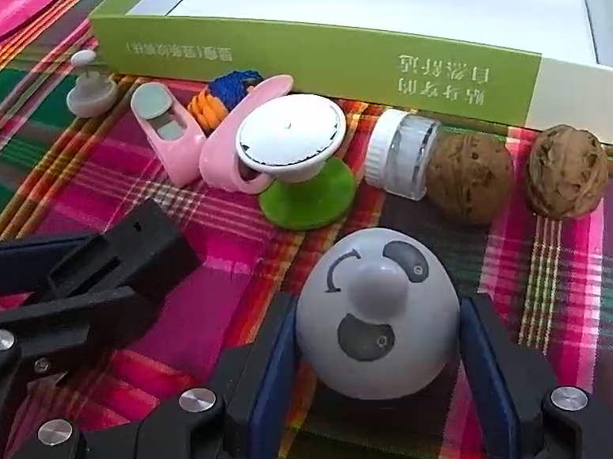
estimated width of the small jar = 1.9 cm.
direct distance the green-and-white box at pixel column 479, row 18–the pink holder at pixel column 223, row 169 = 15.4 cm.
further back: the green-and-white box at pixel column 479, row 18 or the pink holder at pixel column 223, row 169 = The green-and-white box.
